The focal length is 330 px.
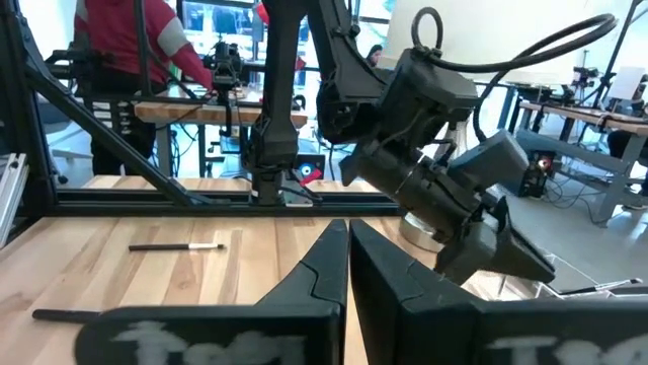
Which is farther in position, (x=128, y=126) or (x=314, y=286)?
(x=128, y=126)

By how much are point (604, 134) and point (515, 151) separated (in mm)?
3742

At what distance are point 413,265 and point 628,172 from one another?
11.369 feet

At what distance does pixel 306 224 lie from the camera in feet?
1.93

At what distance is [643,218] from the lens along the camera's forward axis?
2902 millimetres

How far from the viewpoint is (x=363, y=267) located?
8.4 centimetres

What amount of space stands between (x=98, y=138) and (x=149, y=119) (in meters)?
1.12

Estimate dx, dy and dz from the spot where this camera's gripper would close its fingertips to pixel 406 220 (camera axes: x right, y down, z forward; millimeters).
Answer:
(135, 53, 461)

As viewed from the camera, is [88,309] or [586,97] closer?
[88,309]

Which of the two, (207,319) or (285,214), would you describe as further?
(285,214)

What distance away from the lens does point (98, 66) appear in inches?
59.74

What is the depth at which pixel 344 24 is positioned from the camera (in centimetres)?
37.8

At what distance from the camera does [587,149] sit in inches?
110.84

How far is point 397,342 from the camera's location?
6.3 cm

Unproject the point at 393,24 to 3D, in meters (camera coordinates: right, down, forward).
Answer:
(0.096, -0.207, 0.442)

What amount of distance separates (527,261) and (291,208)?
39.6cm

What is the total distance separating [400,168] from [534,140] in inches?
137.15

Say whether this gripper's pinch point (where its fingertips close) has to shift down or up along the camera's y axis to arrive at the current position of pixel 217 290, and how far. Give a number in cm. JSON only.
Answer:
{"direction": "down", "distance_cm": 12.0}

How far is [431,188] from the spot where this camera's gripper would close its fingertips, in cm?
20.9

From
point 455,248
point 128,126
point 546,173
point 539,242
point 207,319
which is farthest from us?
point 546,173

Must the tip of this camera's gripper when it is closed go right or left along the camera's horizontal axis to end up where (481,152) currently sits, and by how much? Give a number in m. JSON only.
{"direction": "right", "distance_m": 0.126}

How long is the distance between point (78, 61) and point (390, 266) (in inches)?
72.00

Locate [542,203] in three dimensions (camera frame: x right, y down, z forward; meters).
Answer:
(2.052, 0.225, 3.048)

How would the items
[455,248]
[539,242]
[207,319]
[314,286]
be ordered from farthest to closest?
[539,242] > [455,248] > [314,286] > [207,319]

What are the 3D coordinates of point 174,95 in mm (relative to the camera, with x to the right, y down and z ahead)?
(-744, -420, 1657)

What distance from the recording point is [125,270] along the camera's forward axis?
427 millimetres

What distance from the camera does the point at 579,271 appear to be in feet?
6.64
